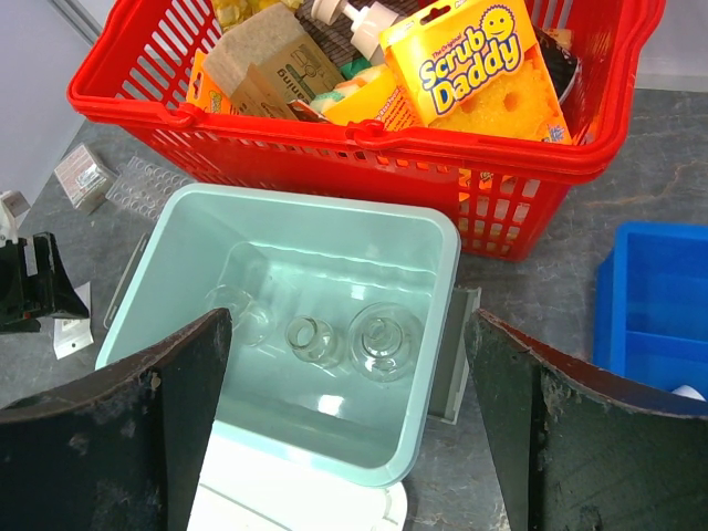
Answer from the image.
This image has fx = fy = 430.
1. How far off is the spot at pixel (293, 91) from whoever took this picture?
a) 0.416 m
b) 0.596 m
a) 0.416 m
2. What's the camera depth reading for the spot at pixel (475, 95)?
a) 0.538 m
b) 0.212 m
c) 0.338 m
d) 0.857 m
c) 0.338 m
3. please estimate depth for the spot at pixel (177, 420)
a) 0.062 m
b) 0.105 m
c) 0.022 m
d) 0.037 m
b) 0.105 m
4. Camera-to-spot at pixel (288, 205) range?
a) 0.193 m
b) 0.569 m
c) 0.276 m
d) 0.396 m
d) 0.396 m
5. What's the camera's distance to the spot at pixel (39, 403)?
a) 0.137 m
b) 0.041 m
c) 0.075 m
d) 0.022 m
c) 0.075 m
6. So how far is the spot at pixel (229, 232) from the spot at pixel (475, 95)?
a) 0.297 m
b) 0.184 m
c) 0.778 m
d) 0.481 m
a) 0.297 m
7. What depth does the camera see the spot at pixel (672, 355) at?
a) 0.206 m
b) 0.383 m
b) 0.383 m
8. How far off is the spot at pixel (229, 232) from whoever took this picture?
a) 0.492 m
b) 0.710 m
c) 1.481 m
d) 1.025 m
a) 0.492 m
